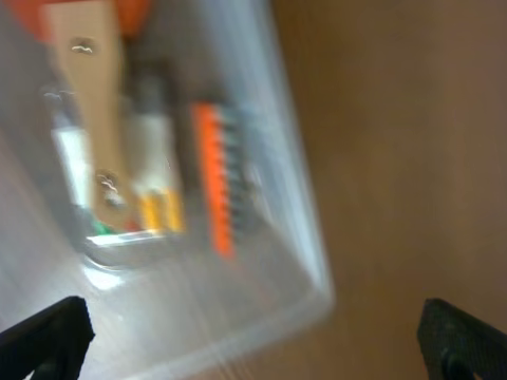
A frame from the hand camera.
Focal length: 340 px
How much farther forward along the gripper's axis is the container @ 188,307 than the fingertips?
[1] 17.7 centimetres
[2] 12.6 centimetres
[1]

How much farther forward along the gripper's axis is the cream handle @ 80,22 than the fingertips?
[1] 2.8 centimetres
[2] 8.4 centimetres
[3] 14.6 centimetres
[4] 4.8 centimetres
[3]

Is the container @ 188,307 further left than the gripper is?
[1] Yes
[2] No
[1]

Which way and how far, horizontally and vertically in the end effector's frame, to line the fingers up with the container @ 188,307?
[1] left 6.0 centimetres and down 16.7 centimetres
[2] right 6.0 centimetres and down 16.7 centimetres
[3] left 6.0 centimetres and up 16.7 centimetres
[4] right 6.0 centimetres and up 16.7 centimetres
[1]

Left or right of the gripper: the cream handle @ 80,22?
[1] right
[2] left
[2]

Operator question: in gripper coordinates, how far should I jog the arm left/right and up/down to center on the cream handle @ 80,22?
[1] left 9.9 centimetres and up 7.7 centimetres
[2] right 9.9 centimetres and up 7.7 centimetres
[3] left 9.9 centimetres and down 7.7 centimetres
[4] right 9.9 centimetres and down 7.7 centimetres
[1]

